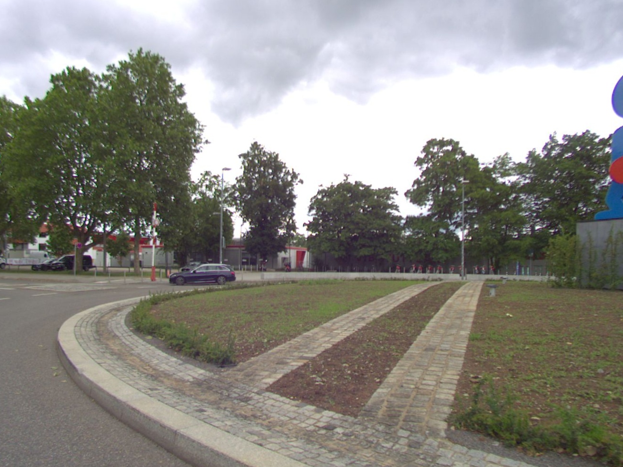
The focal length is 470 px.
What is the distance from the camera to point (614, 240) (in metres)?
15.9

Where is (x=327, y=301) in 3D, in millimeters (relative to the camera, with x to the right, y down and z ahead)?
(458, 1964, 14059)

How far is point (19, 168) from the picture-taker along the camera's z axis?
4132 centimetres

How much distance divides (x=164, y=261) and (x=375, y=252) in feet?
112

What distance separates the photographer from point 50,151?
137 ft

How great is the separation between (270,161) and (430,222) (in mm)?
21067

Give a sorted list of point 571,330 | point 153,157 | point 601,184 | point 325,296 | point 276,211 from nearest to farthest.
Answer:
1. point 571,330
2. point 325,296
3. point 153,157
4. point 601,184
5. point 276,211

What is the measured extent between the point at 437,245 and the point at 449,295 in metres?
37.6

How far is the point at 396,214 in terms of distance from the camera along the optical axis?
5716 centimetres

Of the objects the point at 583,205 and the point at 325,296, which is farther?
the point at 583,205

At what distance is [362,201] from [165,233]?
2434 centimetres

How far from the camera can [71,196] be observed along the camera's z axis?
50.7 m

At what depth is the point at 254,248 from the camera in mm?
59970

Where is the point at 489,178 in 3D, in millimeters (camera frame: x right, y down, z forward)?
(18966, -5669, 52378)

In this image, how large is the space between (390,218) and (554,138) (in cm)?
1833

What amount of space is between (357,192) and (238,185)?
1541 centimetres

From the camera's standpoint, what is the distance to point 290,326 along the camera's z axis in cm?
918

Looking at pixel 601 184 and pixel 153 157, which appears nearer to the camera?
pixel 153 157

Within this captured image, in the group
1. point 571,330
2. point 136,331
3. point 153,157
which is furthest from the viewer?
point 153,157

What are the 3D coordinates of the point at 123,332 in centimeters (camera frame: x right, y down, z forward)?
(-392, 200, 958)

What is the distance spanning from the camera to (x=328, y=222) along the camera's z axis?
58.0 metres

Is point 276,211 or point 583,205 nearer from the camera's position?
point 583,205

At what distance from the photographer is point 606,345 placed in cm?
703
